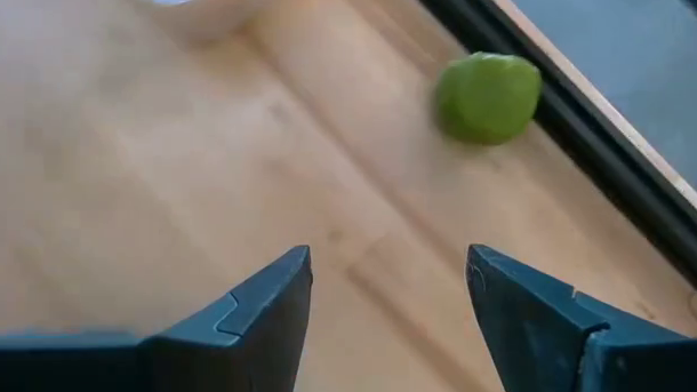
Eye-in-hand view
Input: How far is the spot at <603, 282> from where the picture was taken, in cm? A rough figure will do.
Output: That's 20 cm.
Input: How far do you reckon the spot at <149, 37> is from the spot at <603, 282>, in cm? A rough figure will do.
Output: approx 29 cm
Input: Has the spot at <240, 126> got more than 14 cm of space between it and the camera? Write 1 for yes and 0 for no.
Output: 1
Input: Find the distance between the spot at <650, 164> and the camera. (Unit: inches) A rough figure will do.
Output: It's roughly 8 in from the lens.
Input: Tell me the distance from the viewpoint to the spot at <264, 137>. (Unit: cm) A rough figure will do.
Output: Looks like 20 cm.
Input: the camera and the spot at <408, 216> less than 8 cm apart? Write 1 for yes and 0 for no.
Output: 0
